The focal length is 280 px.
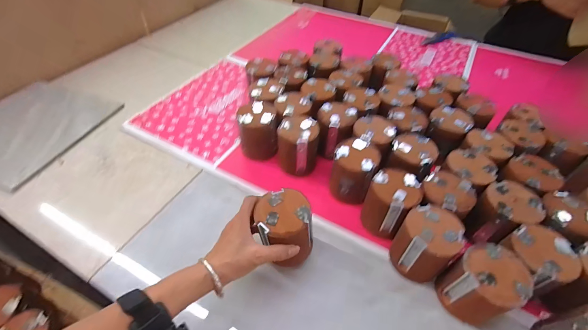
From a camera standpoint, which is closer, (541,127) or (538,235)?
(538,235)

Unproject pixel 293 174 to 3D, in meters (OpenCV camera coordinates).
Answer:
(0.000, 0.019, 0.575)

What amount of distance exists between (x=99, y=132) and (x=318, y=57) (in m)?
0.565

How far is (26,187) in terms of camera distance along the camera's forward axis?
0.563m

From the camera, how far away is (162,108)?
74.0cm

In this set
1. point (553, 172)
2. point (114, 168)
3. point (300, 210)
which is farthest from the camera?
point (114, 168)

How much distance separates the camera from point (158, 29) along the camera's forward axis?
43.04 inches

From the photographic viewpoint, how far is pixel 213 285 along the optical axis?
336 mm

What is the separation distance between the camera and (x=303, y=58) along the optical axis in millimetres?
723

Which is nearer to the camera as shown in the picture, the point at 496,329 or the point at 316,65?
the point at 496,329

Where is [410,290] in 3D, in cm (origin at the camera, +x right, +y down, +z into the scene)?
(18.1, 19.7, 43.8)

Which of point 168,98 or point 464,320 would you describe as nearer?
point 464,320

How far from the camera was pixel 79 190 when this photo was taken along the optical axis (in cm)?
56.5

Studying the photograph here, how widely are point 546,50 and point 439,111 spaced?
71.1 centimetres

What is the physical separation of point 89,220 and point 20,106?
0.468m

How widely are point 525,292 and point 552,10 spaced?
1.040 m

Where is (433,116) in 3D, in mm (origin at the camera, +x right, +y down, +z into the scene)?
(286, -100, 573)

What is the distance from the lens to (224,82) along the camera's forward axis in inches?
32.81

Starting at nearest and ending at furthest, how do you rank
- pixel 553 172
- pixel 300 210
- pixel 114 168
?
pixel 300 210, pixel 553 172, pixel 114 168

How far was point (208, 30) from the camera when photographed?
1232 millimetres

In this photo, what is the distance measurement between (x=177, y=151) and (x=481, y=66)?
983mm

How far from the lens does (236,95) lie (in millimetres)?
790

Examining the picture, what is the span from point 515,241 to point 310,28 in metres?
1.015
